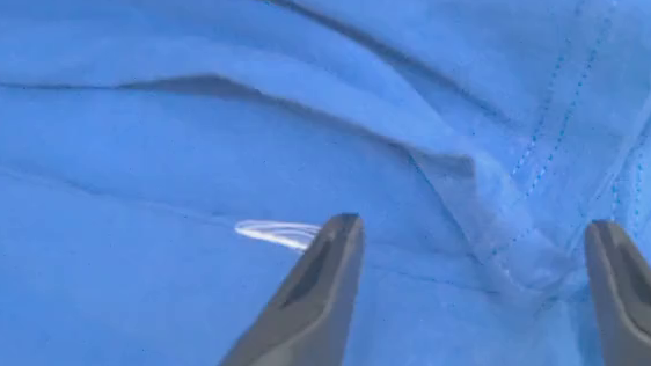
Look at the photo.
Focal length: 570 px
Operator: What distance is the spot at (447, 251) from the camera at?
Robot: approx. 4.6in
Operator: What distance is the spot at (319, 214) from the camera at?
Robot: approx. 5.0in
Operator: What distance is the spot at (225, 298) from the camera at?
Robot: approx. 5.1in
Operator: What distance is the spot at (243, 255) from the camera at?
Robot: approx. 5.1in
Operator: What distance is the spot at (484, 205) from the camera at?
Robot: approx. 4.4in
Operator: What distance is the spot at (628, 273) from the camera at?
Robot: approx. 3.3in
